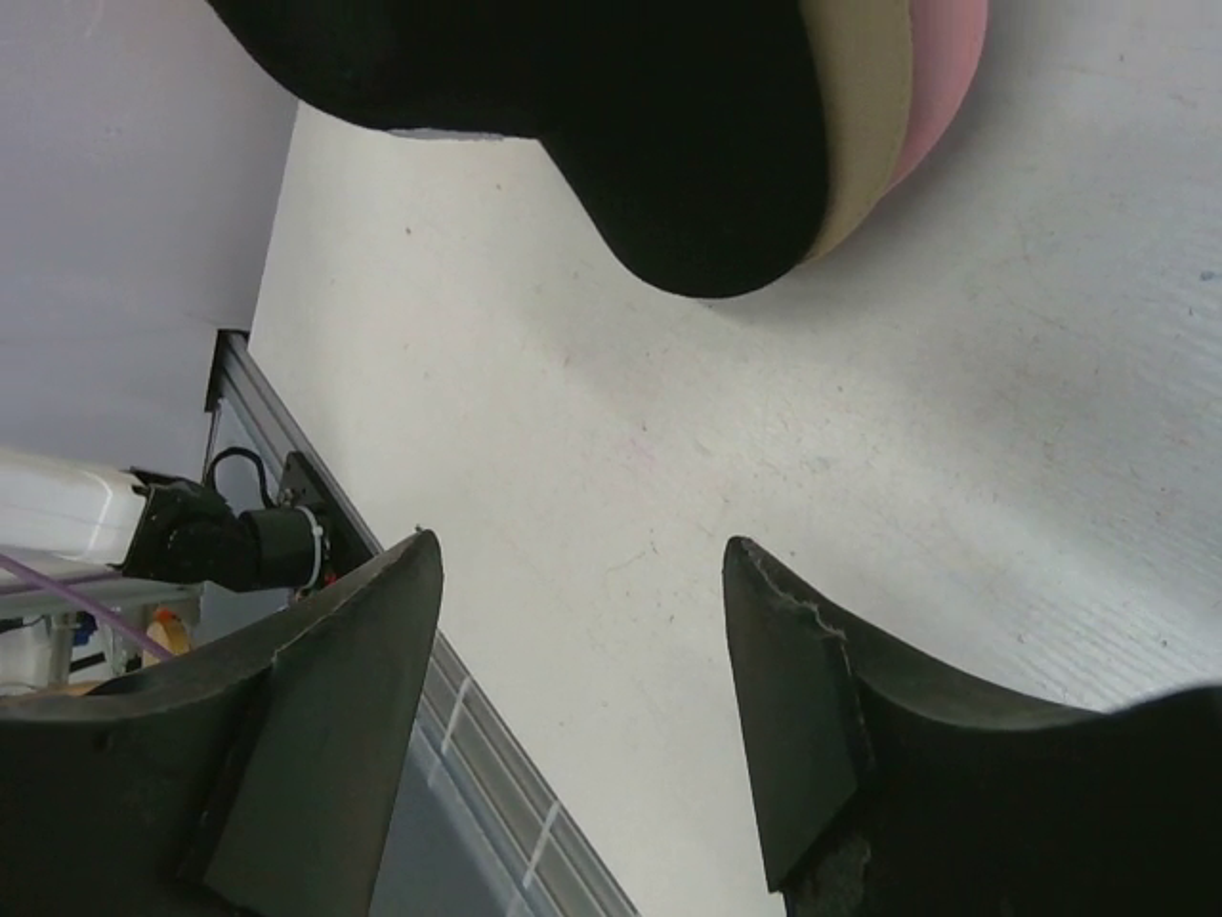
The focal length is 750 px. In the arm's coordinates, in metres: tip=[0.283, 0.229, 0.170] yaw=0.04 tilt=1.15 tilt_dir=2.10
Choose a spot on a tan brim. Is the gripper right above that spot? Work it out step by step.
Tan brim: at (860, 37)
Where the gripper would land: (925, 535)
Offset right in the image ≈ 0.026 m (measured parallel to the ground, though from here the point appears left of the landing spot)
Offset up in the image ≈ 0.125 m
Image right, in the arm's axes = (cos(yaw), sin(yaw)) = (cos(0.04), sin(0.04)) = (0.999, 0.040)
Image up, in the arm's axes = (-sin(yaw), cos(yaw)) = (-0.040, 0.999)
Move = offset right × image right + offset up × image up = 0.026 × (0.999, 0.040) + 0.125 × (-0.040, 0.999) = (0.021, 0.126) m
Target = tip + move = (0.283, 0.229) + (0.021, 0.126) = (0.304, 0.355) m
Length of the move = √(0.021² + 0.126²) = 0.128 m
Lined up (within 0.02 m)? 0.128 ≥ 0.02, so no
